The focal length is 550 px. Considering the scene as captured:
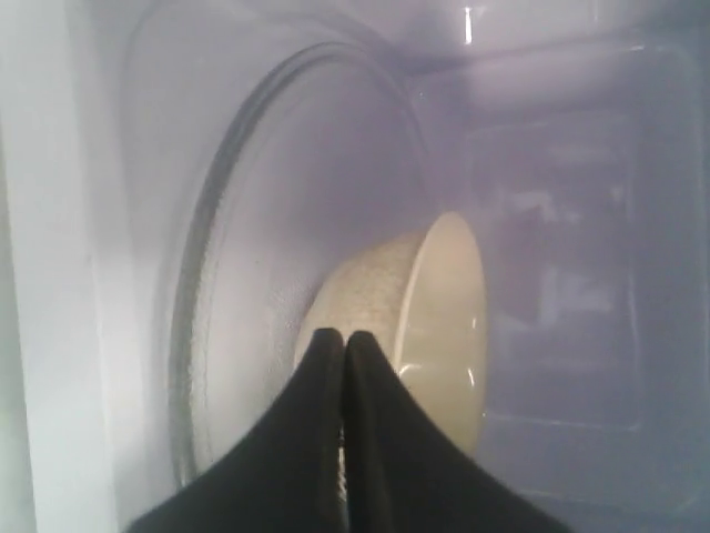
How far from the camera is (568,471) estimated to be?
1.253 feet

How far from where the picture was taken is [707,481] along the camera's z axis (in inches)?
13.22

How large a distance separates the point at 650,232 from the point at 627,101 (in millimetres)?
85

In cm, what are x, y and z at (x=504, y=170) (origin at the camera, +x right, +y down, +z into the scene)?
(11.1, -5.3, 40.4)

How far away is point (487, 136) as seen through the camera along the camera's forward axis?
1.331ft

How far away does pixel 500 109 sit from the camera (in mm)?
396

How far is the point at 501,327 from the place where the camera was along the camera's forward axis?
1.341 feet

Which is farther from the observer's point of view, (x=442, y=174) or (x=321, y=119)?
(x=442, y=174)

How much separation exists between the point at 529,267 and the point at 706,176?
0.122m

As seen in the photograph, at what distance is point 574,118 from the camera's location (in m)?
0.374

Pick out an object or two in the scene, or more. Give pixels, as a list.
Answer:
- glass turntable (256, 222)
- bowl (444, 322)

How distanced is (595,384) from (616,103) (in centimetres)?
18.7

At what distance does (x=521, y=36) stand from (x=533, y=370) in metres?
0.231

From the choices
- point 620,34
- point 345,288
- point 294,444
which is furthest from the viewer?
point 620,34

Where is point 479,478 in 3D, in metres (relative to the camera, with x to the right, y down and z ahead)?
(0.017, 0.032, 0.074)

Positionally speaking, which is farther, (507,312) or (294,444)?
(507,312)

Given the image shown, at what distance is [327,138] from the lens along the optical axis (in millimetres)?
262

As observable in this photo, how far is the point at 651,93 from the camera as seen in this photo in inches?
13.51
